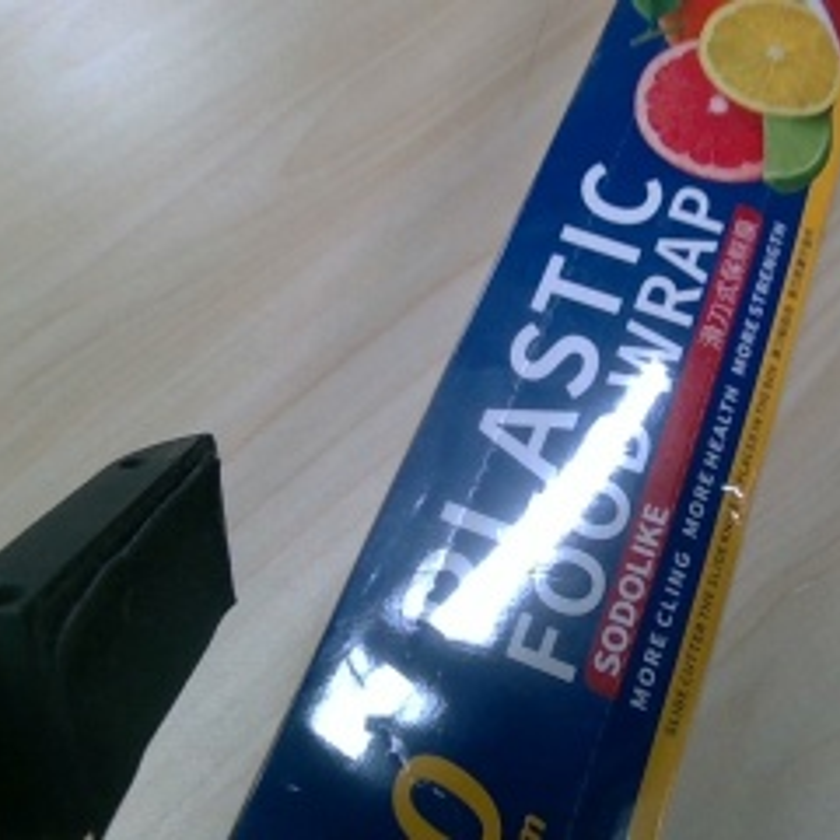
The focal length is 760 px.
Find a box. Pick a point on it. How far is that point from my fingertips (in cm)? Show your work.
Where the fingertips would meet: pixel (541, 470), depth ≈ 11.4 cm
Box: pixel (488, 722), depth ≈ 9.9 cm
Ahead = object depth - fingertip depth = 9.9 - 11.4 = -1.5 cm
Right of the fingertips ≈ -0.8 cm
Down from the fingertips ≈ 3.2 cm
Total distance = sqrt(ahead^2 + right^2 + down^2) = sqrt((-1.5)^2 + (-0.8)^2 + 3.2^2) = 3.6 cm
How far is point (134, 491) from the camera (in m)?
0.08
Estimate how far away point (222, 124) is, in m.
0.19
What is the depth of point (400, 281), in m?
0.18
